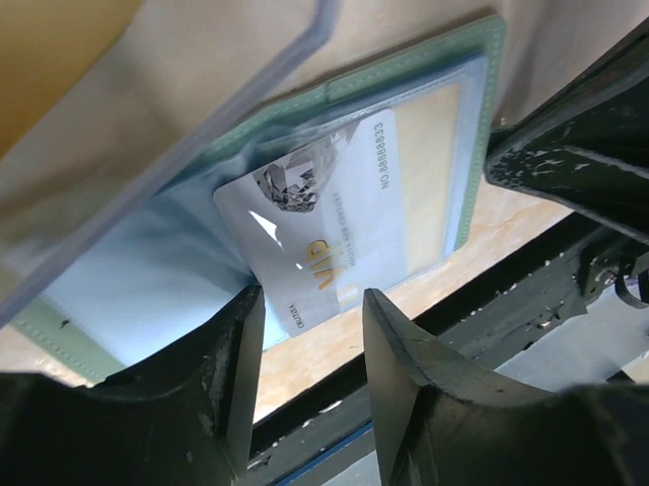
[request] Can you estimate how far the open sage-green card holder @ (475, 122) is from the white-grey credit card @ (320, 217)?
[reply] I'd say 6.1 centimeters.
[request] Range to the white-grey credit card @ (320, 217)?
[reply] 14.2 centimeters or so.
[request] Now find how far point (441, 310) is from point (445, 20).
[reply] That's roughly 17.7 centimeters.
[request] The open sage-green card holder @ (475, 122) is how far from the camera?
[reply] It's about 14.7 centimeters away.
